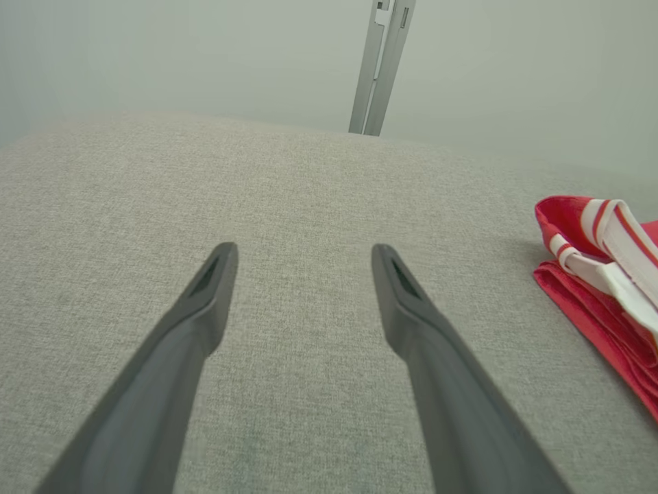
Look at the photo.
The surface at (354, 170) appears at a camera distance of 13.7 inches.
The front-to-back separation from the surface at (412, 355) back to the surface at (526, 174) is 12.6 inches.
The surface at (422, 261) has a depth from the camera of 10.0 inches.
The surface at (349, 26) sits 24.6 inches from the camera.
